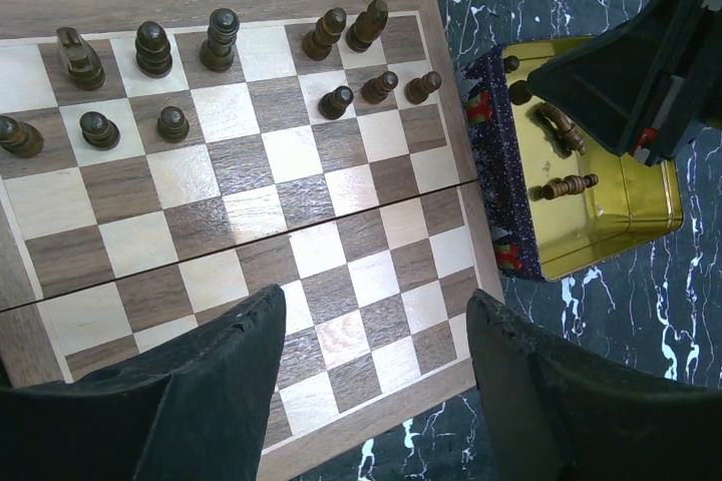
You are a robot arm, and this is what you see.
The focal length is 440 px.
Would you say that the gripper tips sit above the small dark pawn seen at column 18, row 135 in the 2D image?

no

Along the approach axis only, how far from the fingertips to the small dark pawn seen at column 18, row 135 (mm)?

72 mm

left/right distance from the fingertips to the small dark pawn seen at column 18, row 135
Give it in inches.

6.0 in left

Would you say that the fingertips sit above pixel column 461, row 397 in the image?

yes

